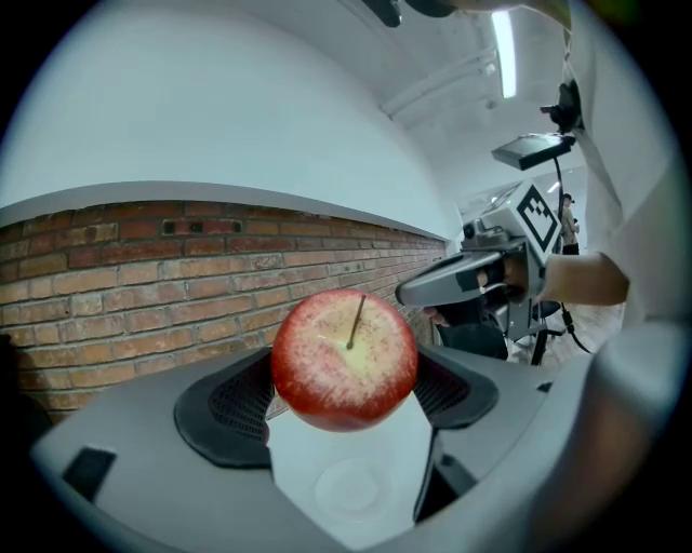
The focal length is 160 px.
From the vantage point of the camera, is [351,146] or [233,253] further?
[351,146]

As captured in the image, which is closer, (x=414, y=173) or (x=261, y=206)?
(x=261, y=206)

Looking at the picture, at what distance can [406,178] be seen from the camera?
3.926ft

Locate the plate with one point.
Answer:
[351, 488]

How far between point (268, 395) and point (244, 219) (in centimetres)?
51.4

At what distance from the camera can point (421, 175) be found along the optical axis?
1696 mm

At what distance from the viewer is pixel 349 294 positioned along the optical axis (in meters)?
0.08

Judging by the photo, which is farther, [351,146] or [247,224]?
[351,146]

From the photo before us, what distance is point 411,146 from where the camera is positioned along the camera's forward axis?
175.2cm

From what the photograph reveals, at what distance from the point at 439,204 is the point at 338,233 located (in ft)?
7.61

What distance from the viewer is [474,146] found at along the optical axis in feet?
6.50

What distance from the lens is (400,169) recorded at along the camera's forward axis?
3.804ft

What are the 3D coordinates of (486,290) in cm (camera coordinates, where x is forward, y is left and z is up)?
(11.4, -12.3, -1.6)

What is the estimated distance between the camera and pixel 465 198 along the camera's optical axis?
2.40m

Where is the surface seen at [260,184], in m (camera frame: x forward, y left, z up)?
(0.354, 0.208, 0.222)

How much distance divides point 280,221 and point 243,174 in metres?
0.22

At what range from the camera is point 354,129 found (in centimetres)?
74.4

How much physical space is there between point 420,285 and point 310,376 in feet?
0.39
